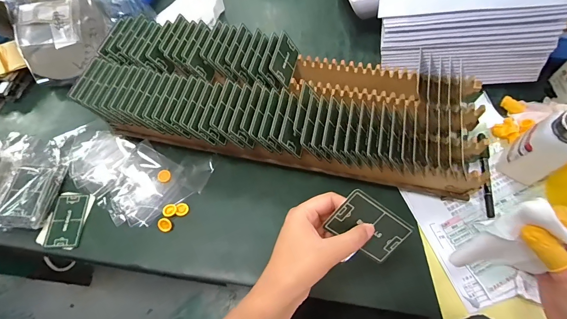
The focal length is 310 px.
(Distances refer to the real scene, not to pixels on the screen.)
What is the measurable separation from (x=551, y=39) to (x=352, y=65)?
0.951 ft

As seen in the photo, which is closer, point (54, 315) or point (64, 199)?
point (64, 199)

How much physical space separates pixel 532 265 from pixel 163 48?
54.6 centimetres

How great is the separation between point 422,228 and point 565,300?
184 mm

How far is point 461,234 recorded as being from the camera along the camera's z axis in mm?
440

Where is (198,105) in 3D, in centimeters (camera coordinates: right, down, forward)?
(-12.1, -7.7, 43.5)

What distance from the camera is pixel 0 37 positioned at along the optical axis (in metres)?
0.606

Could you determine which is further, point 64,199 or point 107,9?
point 107,9

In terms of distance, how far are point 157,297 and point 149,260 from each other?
77.9cm

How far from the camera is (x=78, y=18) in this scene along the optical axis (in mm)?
567

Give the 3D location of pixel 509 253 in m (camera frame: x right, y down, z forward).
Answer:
(0.223, 0.093, 0.302)

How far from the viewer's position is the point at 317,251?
285 mm

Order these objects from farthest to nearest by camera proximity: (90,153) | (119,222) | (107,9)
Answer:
(107,9)
(90,153)
(119,222)

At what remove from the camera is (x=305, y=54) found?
2.011 ft

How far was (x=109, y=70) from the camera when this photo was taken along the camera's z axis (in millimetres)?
474

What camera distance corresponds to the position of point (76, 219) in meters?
0.478

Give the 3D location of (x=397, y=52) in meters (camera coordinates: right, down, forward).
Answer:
(0.192, -0.181, 0.518)

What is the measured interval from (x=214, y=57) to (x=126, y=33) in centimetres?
16.2

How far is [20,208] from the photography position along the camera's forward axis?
18.28 inches

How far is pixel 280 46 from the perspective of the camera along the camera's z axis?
47.6 centimetres

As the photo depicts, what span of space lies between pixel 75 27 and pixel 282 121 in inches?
17.94

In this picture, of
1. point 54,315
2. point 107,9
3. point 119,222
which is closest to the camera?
point 119,222

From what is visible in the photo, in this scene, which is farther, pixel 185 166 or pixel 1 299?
pixel 1 299
